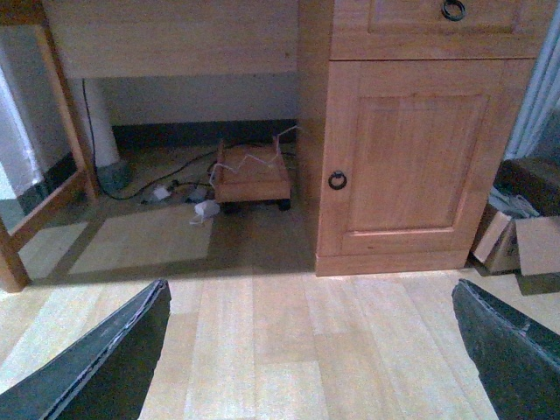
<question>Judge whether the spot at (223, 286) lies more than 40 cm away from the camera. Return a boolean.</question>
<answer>True</answer>
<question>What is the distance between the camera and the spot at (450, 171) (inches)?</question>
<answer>31.9 in</answer>
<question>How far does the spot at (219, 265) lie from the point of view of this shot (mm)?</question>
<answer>982 mm</answer>
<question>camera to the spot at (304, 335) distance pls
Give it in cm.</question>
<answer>76.4 cm</answer>
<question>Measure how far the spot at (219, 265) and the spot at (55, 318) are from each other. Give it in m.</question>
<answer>0.408 m</answer>
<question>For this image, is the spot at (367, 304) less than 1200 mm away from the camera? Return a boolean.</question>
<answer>True</answer>
